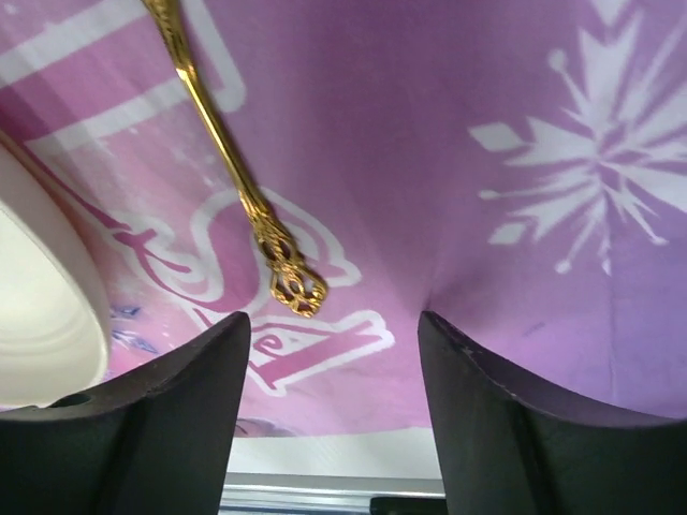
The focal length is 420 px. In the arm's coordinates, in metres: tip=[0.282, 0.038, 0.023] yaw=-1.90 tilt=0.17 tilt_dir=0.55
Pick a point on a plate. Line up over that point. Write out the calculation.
Plate: at (38, 322)
Where the gripper would land: (335, 302)
Error right in the image ≈ -0.137 m
Error up in the image ≈ -0.035 m
Image right, in the arm's axes = (cos(yaw), sin(yaw)) = (cos(-1.90), sin(-1.90)) = (-0.323, -0.946)
Image up, in the arm's axes = (-sin(yaw), cos(yaw)) = (0.946, -0.323)
Move = error right * image right + error up * image up = -0.137 * (-0.323, -0.946) + (-0.035) * (0.946, -0.323) = (0.011, 0.141) m
Goal = tip + move = (0.282, 0.038) + (0.011, 0.141) = (0.293, 0.179) m
Distance to move = sqrt(0.011^2 + 0.141^2) = 0.141 m
Lined up to begin with (within 0.02 m)? 0.141 >= 0.02, so no
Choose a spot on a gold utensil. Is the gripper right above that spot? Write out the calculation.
Gold utensil: at (238, 174)
Where the gripper would land: (335, 302)
Error right in the image ≈ -0.025 m
Error up in the image ≈ 0.056 m
Image right, in the arm's axes = (cos(yaw), sin(yaw)) = (cos(-1.90), sin(-1.90)) = (-0.323, -0.946)
Image up, in the arm's axes = (-sin(yaw), cos(yaw)) = (0.946, -0.323)
Move = error right * image right + error up * image up = -0.025 * (-0.323, -0.946) + 0.056 * (0.946, -0.323) = (0.061, 0.006) m
Goal = tip + move = (0.282, 0.038) + (0.061, 0.006) = (0.343, 0.044) m
Distance to move = sqrt(0.061^2 + 0.006^2) = 0.061 m
Lined up (within 0.02 m)? 0.061 >= 0.02, so no
